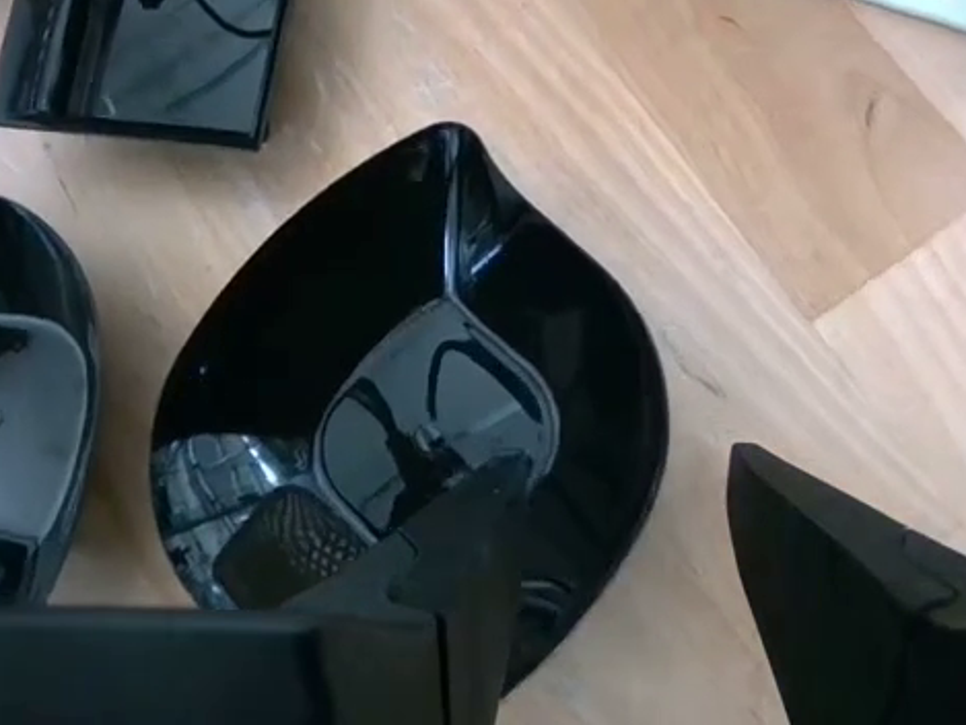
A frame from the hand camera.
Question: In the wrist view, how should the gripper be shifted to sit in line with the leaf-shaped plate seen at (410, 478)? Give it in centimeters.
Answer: Left 3.8 cm; down 0.9 cm.

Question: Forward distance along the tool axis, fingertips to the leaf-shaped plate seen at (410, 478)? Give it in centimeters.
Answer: Roughly 1.1 cm.

